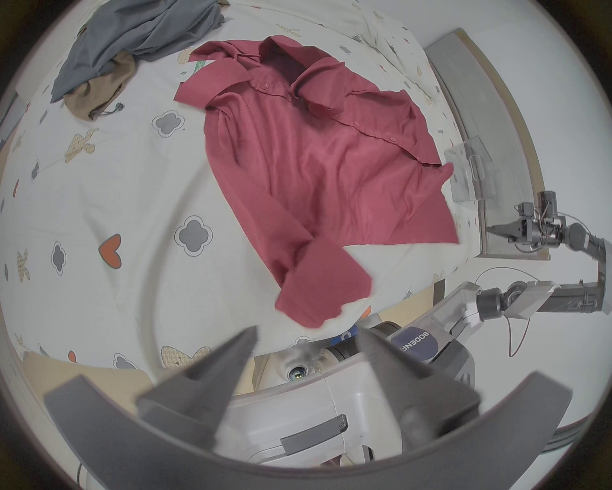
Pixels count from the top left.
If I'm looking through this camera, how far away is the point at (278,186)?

About 210 mm.

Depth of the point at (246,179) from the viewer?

About 185 mm.

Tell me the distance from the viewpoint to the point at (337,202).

About 239 mm.

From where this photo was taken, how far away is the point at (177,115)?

About 159 mm.

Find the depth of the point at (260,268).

About 213 mm.

